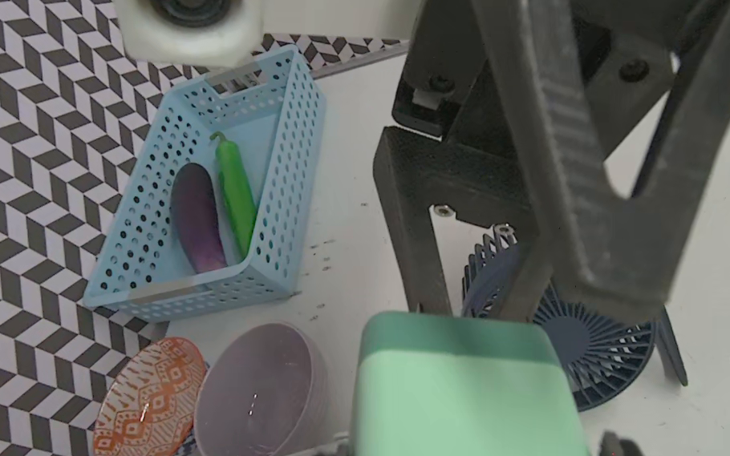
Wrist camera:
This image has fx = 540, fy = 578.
Depth-wise, point <233, 187> exceeds point <374, 354> by 51.3 cm.
Relative to point <662, 249>, point <440, 174> is further back by 7.2 cm.
Point <684, 428> sits 36.8 cm from the camera.
The distance between the lens and point <685, 352> is 38.5 cm.
The picture puts point <457, 437> at a depth of 9.2 cm.
The straight-line distance between point <374, 354> and point <684, 428> is 35.9 cm.
